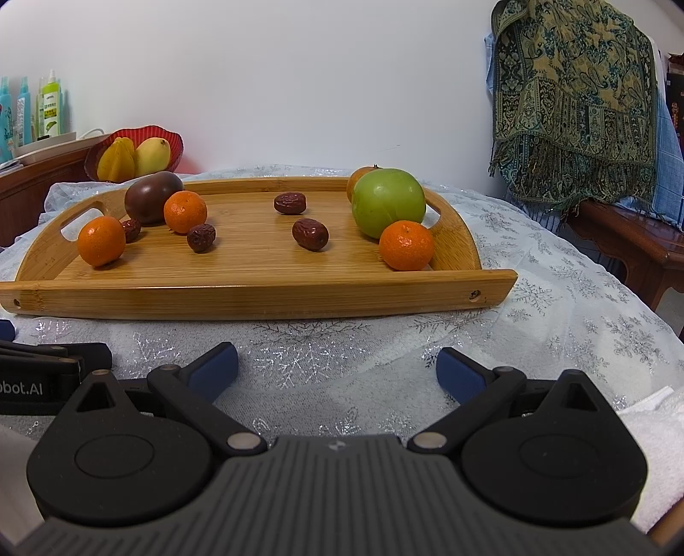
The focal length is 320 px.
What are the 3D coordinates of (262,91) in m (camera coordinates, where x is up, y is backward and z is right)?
(0.400, -0.609, -0.169)

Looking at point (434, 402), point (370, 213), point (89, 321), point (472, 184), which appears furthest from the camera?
point (472, 184)

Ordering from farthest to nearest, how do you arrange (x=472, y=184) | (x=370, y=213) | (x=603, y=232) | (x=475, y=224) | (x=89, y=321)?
(x=472, y=184)
(x=603, y=232)
(x=475, y=224)
(x=370, y=213)
(x=89, y=321)

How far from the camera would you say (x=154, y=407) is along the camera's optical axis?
7.2cm

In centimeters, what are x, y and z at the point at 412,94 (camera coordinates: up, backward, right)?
(40.0, -62.1, 16.5)

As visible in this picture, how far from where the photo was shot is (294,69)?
0.589 metres

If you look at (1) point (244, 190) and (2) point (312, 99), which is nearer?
(1) point (244, 190)

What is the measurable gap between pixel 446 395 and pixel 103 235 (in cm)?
24.4

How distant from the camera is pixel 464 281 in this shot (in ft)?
0.579

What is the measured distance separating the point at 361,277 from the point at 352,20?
2.190 feet

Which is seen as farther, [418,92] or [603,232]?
[418,92]

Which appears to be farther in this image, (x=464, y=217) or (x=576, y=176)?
(x=576, y=176)

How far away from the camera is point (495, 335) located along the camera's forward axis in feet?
0.565

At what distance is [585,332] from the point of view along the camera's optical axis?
0.584 ft

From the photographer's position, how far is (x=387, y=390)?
140mm

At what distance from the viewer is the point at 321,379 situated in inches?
5.69

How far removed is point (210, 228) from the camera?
0.753 feet

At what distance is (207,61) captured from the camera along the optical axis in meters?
0.563

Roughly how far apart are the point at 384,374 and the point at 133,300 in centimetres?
14.4

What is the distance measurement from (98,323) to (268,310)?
116mm

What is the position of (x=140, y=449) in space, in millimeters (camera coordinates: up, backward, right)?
(-35, -47, -39)

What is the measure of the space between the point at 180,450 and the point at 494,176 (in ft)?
2.503

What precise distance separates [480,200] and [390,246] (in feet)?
1.270
